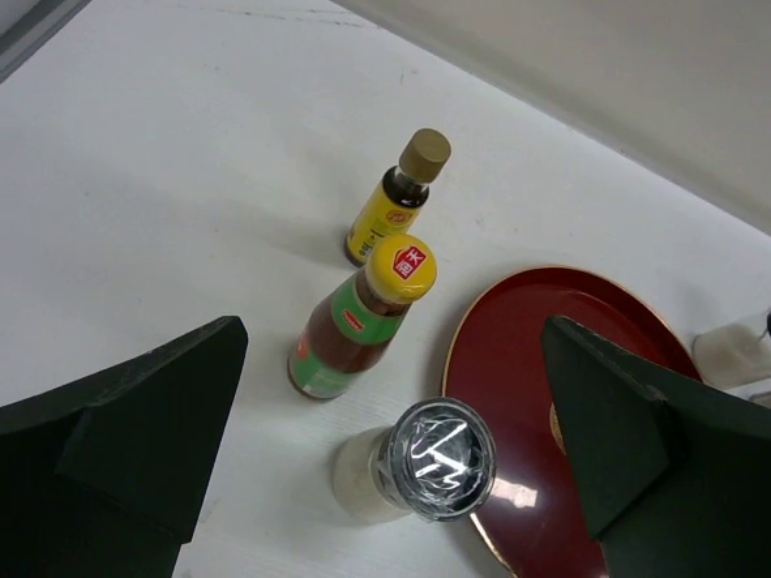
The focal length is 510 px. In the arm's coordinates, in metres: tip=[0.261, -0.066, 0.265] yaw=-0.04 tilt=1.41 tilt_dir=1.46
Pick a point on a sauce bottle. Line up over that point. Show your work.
Sauce bottle: pixel (348, 330)
Spot straight below the gripper: (259, 460)
Error right in the picture ≈ 0.021 m
Error up in the picture ≈ 0.048 m
Picture right, in the arm's axes = (cos(yaw), sin(yaw)) = (cos(-0.04), sin(-0.04)) = (0.999, -0.040)
Picture up, in the arm's axes = (-sin(yaw), cos(yaw)) = (0.040, 0.999)
Move = error right * picture right + error up * picture up = 0.021 * (0.999, -0.040) + 0.048 * (0.040, 0.999) = (0.023, 0.047) m
Target = tip + move = (0.261, -0.066) + (0.023, 0.047) = (0.284, -0.019) m
Distance to move = sqrt(0.023^2 + 0.047^2) = 0.052 m
Already lined up (within 0.02 m)? 0.052 >= 0.02, so no
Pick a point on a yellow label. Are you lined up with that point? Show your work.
Yellow label: pixel (381, 218)
Spot straight below the gripper: (259, 460)
Error right in the picture ≈ 0.055 m
Error up in the picture ≈ 0.163 m
Picture right, in the arm's axes = (cos(yaw), sin(yaw)) = (cos(-0.04), sin(-0.04)) = (0.999, -0.040)
Picture up, in the arm's axes = (-sin(yaw), cos(yaw)) = (0.040, 0.999)
Move = error right * picture right + error up * picture up = 0.055 * (0.999, -0.040) + 0.163 * (0.040, 0.999) = (0.061, 0.161) m
Target = tip + move = (0.261, -0.066) + (0.061, 0.161) = (0.322, 0.095) m
Distance to move = sqrt(0.061^2 + 0.161^2) = 0.172 m
Lined up (within 0.02 m)? 0.172 >= 0.02, so no
